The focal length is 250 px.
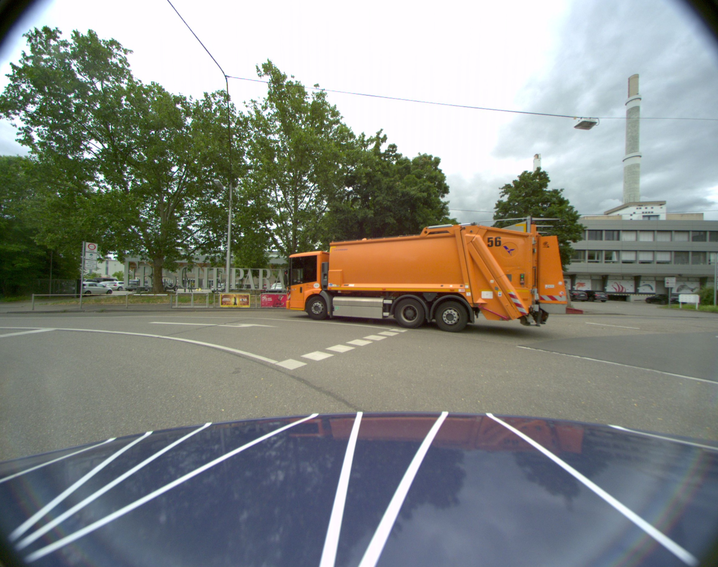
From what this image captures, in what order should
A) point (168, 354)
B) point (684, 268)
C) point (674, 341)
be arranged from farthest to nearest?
point (684, 268) → point (674, 341) → point (168, 354)

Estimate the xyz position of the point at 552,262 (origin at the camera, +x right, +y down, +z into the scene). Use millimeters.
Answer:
(5045, -612, 6615)

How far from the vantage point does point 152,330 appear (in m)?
8.46

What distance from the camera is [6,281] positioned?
2305 cm

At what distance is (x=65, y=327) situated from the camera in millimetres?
9052

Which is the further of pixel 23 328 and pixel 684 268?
pixel 684 268

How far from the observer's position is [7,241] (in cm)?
2081

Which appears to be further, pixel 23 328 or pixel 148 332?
pixel 23 328

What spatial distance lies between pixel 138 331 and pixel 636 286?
61.8m

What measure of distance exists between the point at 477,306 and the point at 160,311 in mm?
17470

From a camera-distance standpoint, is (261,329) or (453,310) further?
(261,329)

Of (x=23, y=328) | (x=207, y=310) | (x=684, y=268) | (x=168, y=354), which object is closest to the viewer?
(x=168, y=354)

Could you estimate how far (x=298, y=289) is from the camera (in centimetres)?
1081

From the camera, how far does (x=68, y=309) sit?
16.4 m

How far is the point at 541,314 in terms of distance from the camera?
6.65 metres

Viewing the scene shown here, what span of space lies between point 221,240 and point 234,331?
20801mm

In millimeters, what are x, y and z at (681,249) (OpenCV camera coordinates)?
(48709, -5679, 38317)

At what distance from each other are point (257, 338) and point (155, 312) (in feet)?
39.9

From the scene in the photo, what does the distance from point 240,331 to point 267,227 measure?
14.2 metres

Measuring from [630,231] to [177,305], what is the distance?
59.2 metres

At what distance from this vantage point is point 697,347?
7109 millimetres

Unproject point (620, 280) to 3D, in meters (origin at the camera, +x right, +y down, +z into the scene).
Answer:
(42.71, -0.90, 41.47)

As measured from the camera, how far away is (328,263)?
35.4ft
